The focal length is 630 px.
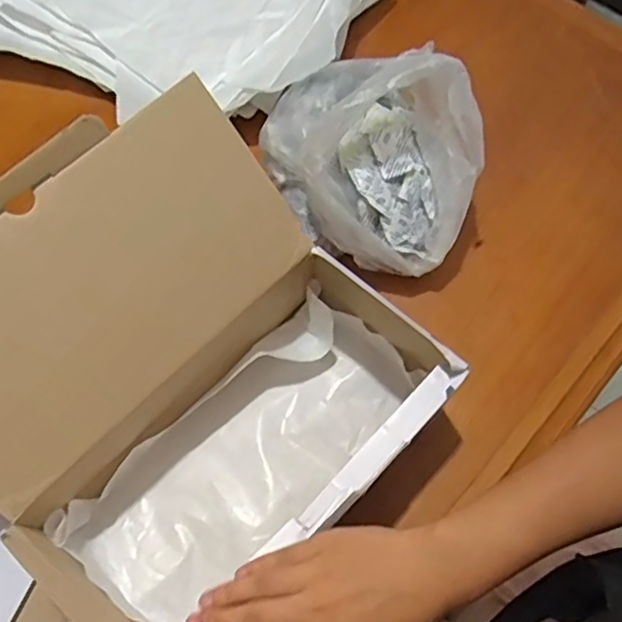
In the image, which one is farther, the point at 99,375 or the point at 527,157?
the point at 527,157

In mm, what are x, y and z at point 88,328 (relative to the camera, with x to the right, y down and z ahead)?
(-147, 13, 419)

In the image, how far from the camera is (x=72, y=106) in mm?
627

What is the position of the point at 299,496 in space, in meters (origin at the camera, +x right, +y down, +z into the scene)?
(-0.008, 0.147, 0.490)

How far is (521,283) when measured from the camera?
1.904ft

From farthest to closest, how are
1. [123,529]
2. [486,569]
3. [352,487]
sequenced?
[123,529] > [352,487] > [486,569]

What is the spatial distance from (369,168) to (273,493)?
281 millimetres

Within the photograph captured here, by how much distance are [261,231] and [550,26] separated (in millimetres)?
457

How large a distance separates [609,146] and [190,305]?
44.9cm

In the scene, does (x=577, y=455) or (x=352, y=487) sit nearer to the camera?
(x=577, y=455)

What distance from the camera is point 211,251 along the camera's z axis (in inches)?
17.56

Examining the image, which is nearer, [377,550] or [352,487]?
[377,550]

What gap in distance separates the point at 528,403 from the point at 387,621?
10.75 inches

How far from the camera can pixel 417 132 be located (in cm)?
55.6

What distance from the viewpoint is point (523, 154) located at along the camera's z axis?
633 mm

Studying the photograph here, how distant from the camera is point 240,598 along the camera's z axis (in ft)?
1.193

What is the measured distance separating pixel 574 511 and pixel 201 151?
0.322 m

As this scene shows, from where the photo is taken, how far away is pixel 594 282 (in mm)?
580

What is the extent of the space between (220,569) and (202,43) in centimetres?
48.3

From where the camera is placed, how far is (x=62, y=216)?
401 mm

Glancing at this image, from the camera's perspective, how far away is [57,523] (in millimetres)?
442

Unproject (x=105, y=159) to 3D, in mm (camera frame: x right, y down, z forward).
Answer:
(-130, -95, 408)

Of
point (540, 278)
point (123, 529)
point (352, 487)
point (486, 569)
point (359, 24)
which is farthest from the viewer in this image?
point (359, 24)
